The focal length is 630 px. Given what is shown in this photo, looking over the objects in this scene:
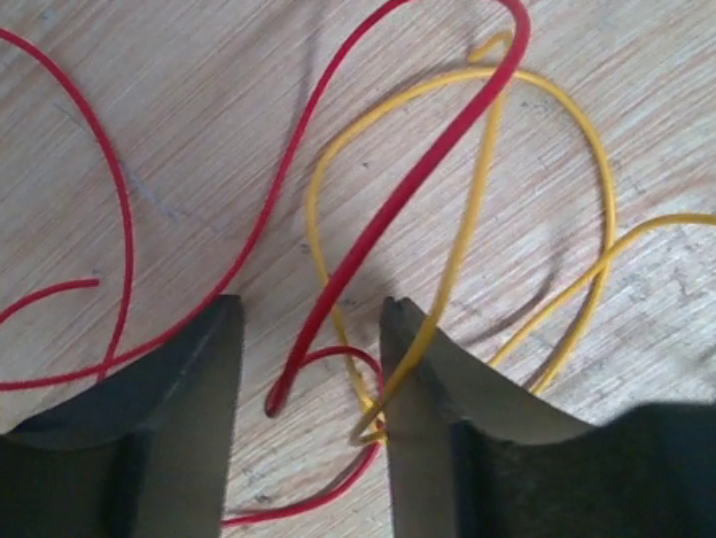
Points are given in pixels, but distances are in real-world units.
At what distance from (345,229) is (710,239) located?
86 mm

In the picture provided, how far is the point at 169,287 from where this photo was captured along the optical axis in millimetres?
150

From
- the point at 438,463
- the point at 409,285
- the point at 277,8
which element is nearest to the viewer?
the point at 438,463

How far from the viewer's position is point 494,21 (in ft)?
0.447

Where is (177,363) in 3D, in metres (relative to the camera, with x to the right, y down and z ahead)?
(-0.028, 0.015, 0.097)

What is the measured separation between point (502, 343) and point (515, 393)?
0.072 metres

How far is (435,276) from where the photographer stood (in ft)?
0.503

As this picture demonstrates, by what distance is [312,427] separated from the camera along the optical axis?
6.44 inches

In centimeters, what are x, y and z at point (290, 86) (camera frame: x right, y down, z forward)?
(-1.5, -4.0, 13.7)

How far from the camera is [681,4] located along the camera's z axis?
13.8cm

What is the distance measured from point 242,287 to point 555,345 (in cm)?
7.9

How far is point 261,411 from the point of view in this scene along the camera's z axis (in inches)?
6.36

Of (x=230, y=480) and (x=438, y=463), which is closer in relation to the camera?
(x=438, y=463)

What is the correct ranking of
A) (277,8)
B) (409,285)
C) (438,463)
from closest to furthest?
(438,463) → (277,8) → (409,285)

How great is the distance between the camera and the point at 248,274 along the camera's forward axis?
0.150m

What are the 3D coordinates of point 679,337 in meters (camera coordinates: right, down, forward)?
(0.079, 0.017, 0.162)

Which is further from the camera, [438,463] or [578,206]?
[578,206]

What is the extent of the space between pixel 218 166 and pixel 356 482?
0.295 ft

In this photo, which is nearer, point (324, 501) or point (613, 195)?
point (613, 195)

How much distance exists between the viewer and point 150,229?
0.476 feet

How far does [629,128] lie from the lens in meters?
0.145

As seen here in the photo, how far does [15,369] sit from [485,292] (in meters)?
0.119

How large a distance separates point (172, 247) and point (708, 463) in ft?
0.424
